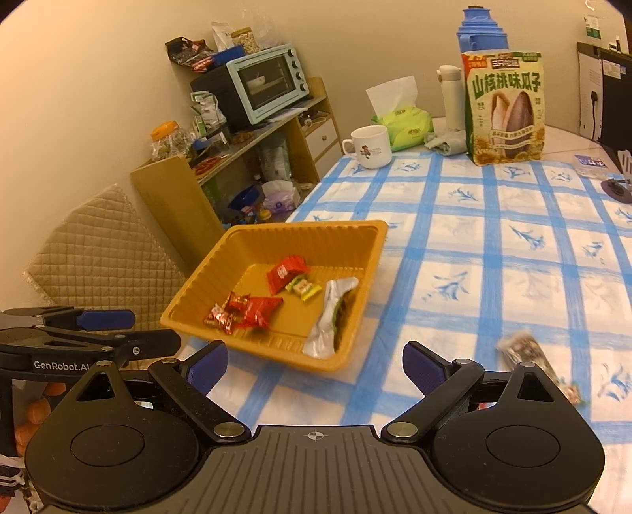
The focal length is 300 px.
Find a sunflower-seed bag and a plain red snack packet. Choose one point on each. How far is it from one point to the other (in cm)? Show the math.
Sunflower-seed bag: pixel (503, 82), depth ≈ 39.4 cm
Plain red snack packet: pixel (292, 266), depth ≈ 42.7 cm
Gap across the image ≈ 53.4 cm
Depth gap = 42.7 - 39.4 = 3.3 cm
Straight-line distance = √(gap across the image² + depth gap²) = √(53.4² + 3.3²) = 53.5 cm
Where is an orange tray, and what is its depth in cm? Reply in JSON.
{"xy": [336, 248], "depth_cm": 42.1}
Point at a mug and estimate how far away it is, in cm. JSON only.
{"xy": [371, 143], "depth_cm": 58.9}
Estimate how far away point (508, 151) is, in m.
0.493
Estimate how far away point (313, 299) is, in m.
0.406
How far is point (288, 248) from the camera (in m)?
0.459
